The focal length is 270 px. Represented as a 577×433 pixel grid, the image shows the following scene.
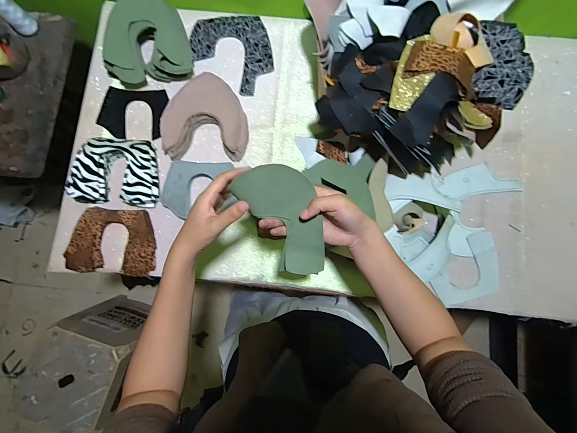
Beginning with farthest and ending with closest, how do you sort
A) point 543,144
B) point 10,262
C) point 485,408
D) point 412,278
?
1. point 10,262
2. point 543,144
3. point 412,278
4. point 485,408

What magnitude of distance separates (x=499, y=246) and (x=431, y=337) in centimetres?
32.8

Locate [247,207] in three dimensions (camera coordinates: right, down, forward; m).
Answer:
(-0.050, -0.011, 0.333)

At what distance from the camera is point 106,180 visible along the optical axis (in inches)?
22.40

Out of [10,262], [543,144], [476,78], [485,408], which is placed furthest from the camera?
[10,262]

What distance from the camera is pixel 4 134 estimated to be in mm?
592

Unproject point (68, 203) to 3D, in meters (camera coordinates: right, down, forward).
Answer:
(-0.459, -0.026, 0.572)

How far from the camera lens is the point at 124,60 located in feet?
1.867

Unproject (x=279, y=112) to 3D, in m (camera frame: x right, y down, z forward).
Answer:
(-0.019, -0.228, 0.601)

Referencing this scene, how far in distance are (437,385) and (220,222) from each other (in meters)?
0.308

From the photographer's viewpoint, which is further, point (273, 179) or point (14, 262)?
point (14, 262)

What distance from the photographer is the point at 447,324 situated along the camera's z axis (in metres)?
0.357

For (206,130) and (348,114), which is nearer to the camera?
(348,114)

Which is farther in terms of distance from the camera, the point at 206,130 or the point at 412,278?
the point at 206,130

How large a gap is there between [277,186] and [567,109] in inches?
26.50

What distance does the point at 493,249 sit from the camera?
0.550 m

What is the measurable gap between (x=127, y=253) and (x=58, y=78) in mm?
439

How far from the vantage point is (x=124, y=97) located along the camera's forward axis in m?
0.602

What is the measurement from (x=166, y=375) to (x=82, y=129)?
1.759 ft

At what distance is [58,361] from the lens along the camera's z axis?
832 mm

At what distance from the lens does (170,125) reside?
1.844 ft

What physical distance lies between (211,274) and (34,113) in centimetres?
53.7

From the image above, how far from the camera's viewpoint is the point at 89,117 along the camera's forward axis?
58.6cm
